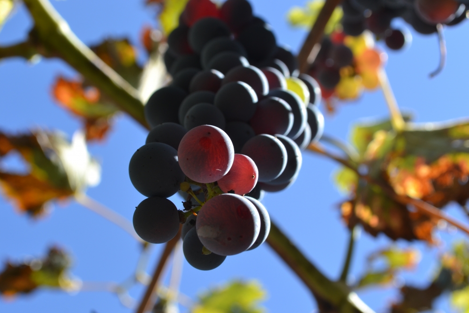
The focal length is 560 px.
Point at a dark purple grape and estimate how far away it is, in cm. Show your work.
Position in the image: (227, 224)
Edges: (197, 232), (259, 217)
Span in the image = sqrt((259 - 197)**2 + (232 - 217)**2) = 64 px
Actual span ~ 1.4 cm
Depth = focal length * actual span / span in the image = 560 * 1.4 / 64 = 12.2 cm
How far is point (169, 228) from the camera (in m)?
0.132
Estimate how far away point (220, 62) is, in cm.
17.1
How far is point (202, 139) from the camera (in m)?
0.130
